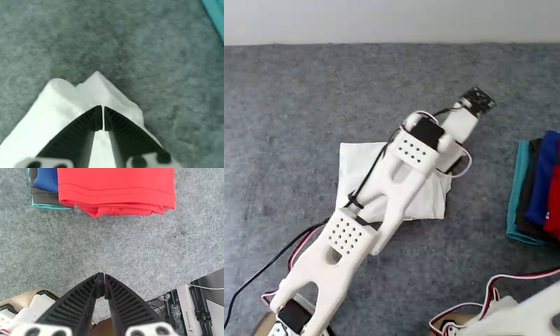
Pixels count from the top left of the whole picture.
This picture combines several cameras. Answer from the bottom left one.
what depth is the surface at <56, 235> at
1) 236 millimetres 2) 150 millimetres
1) 236 millimetres
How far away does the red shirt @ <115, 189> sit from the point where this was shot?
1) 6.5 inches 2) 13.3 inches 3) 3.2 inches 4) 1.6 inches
1) 6.5 inches
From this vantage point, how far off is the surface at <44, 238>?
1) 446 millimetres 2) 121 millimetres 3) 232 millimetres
3) 232 millimetres
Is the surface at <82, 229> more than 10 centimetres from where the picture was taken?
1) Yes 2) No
1) Yes
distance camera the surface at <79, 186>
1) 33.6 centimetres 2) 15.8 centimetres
2) 15.8 centimetres
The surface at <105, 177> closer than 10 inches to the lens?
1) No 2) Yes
2) Yes
